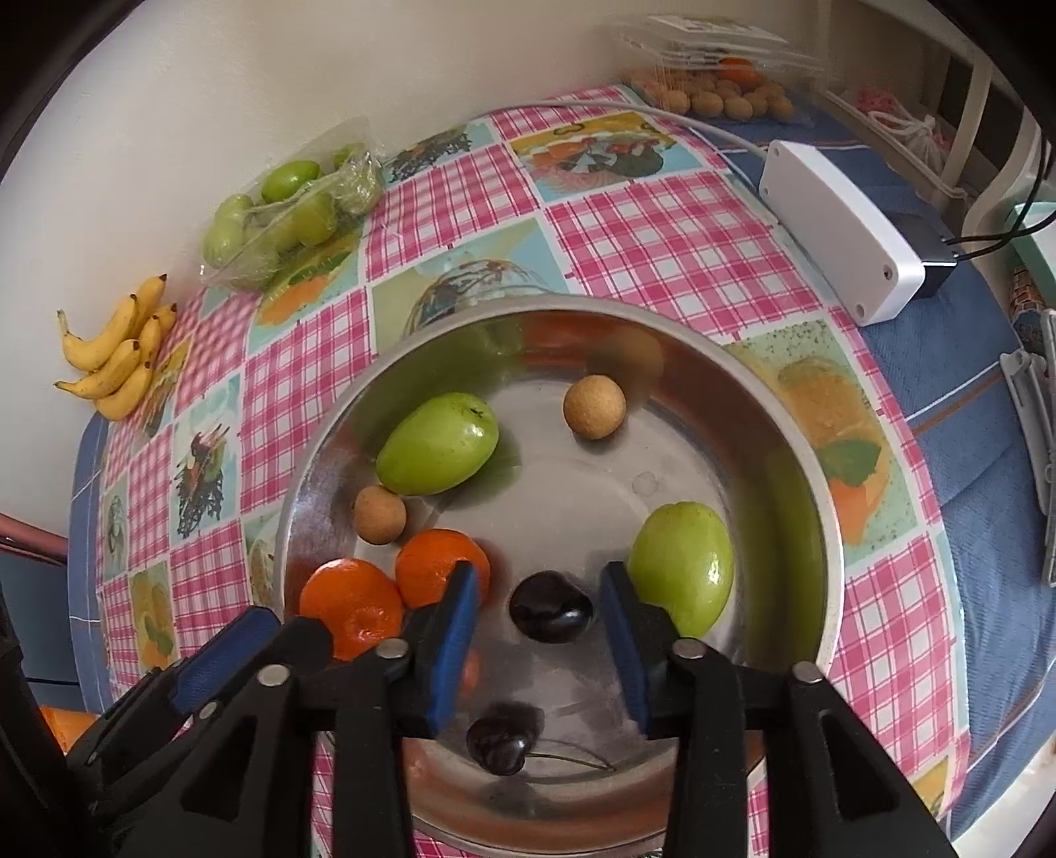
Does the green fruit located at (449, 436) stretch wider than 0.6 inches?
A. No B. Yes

B

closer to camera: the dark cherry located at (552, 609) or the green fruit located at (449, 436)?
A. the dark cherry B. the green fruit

A

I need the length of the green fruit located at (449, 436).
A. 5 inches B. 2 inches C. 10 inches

B

